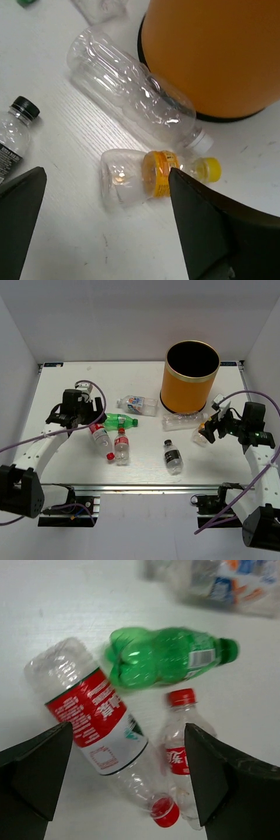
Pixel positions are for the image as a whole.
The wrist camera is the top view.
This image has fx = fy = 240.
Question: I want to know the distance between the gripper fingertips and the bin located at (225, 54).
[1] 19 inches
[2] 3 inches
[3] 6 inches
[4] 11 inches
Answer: [3] 6 inches

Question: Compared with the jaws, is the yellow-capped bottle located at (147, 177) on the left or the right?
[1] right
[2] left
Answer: [1] right

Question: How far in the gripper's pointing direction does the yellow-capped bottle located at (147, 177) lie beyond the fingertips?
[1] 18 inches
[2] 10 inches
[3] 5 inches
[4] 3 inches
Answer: [4] 3 inches

